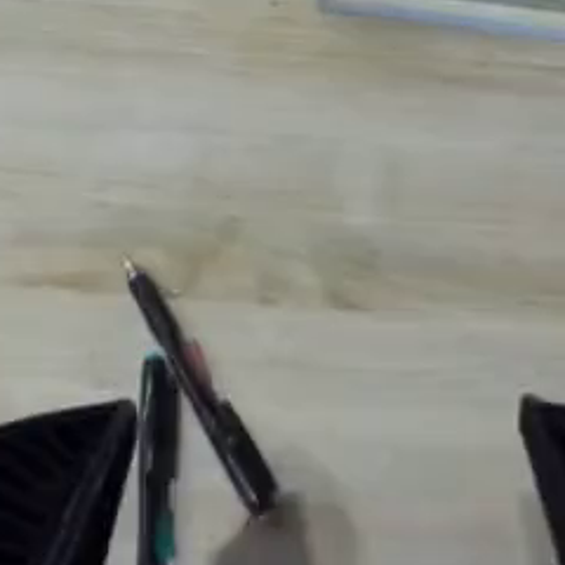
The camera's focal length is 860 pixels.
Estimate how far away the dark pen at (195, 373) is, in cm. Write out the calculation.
Actual size ~ 13.0 cm
Opposite edges: (137, 267), (269, 509)
Apparent size = sqrt((269 - 137)**2 + (509 - 267)**2) = 276 px
Distance = focal length * actual size / apparent size = 860 * 13.0 / 276 = 40.5 cm
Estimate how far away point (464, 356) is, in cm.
40.0
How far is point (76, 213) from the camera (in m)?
0.427
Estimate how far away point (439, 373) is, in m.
0.397
